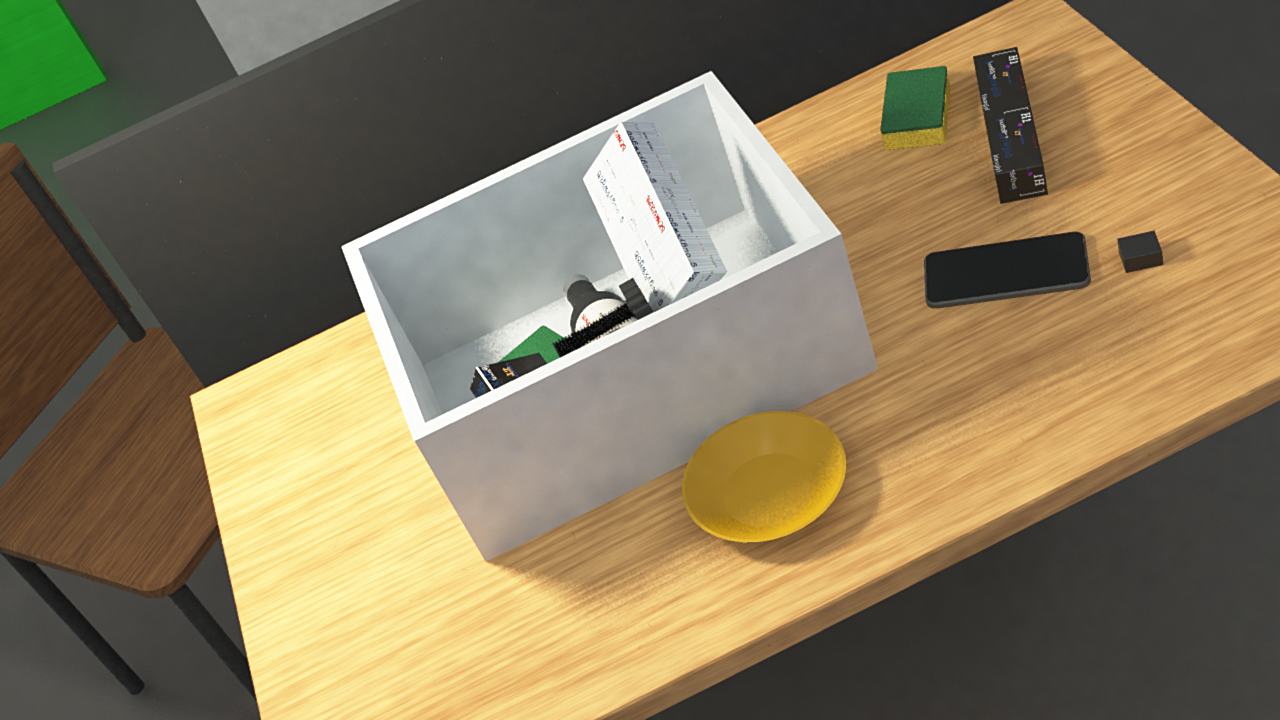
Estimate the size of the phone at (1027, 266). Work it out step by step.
Actual size: about 14.9 cm
Opposite edges: (925, 281), (1087, 258)
Size in the image = sqrt((1087 - 925)^2 + (281 - 258)^2) = 164 px
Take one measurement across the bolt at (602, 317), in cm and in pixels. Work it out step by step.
Actual size: about 9.4 cm
Opposite edges: (553, 346), (642, 295)
Size in the image = sqrt((642 - 553)^2 + (346 - 295)^2) = 103 px
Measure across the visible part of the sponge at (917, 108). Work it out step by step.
Actual size: about 6.8 cm
Opposite edges: (883, 108), (948, 108)
Size in the image = 948 - 883 = 65 px
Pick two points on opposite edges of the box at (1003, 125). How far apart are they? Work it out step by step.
Actual size: about 4.6 cm
Opposite edges: (986, 129), (1033, 120)
Size in the image = sqrt((1033 - 986)^2 + (129 - 120)^2) = 48 px
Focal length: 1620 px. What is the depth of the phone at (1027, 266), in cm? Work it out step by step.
Distance from the camera = focal length * actual size / size in the image = 1620 * 14.9 / 164 = 147.2 cm
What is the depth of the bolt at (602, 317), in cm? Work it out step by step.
Distance from the camera = focal length * actual size / size in the image = 1620 * 9.4 / 103 = 147.8 cm
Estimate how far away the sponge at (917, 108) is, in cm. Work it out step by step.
Distance from the camera = focal length * actual size / size in the image = 1620 * 6.8 / 65 = 169.5 cm
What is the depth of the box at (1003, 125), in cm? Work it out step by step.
Distance from the camera = focal length * actual size / size in the image = 1620 * 4.6 / 48 = 155.2 cm
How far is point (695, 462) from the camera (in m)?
1.440
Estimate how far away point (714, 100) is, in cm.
156.8
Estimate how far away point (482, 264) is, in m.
1.620
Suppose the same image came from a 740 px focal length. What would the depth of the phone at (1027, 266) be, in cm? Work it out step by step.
Distance from the camera = focal length * actual size / size in the image = 740 * 14.9 / 164 = 67.2 cm
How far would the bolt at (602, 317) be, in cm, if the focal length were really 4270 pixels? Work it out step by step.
Distance from the camera = focal length * actual size / size in the image = 4270 * 9.4 / 103 = 389.7 cm
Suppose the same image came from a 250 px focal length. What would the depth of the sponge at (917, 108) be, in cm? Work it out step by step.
Distance from the camera = focal length * actual size / size in the image = 250 * 6.8 / 65 = 26.2 cm
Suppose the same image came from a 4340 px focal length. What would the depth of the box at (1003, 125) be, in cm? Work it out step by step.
Distance from the camera = focal length * actual size / size in the image = 4340 * 4.6 / 48 = 415.9 cm
